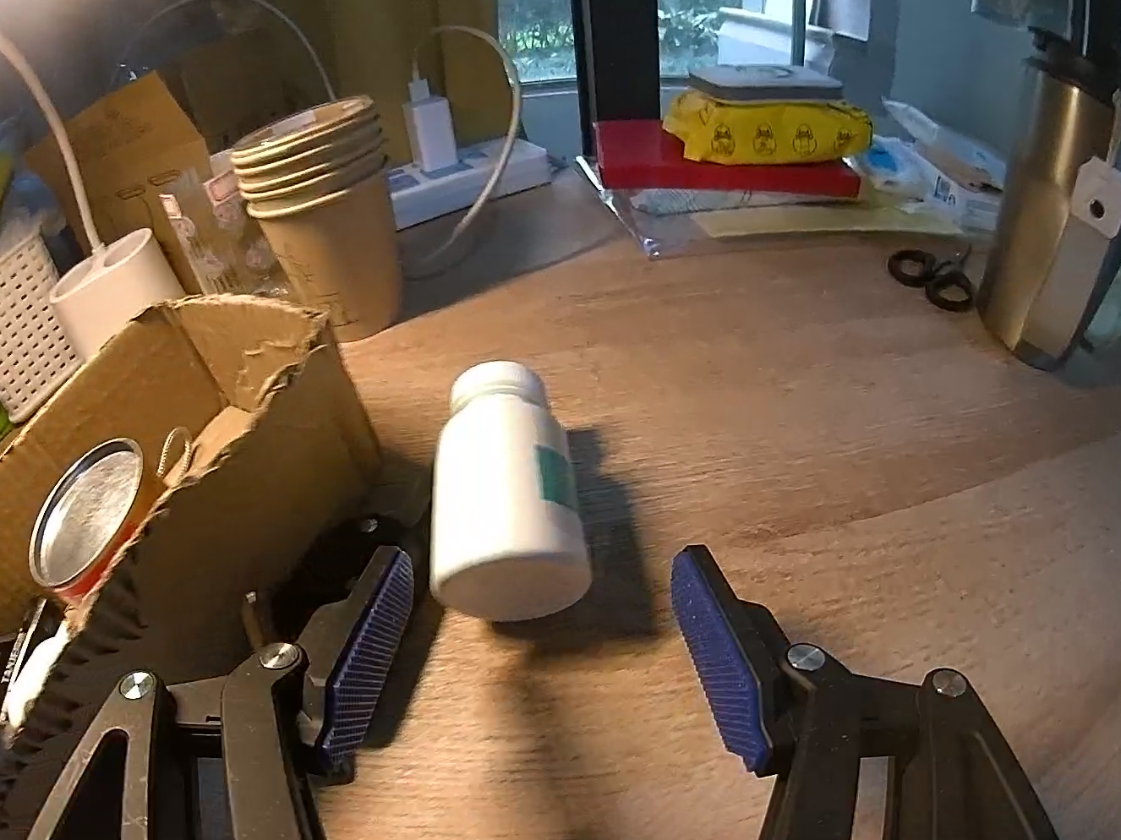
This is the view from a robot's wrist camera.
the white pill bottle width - 1.6 in
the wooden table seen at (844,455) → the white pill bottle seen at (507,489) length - 5.1 in
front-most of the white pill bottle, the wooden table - the white pill bottle
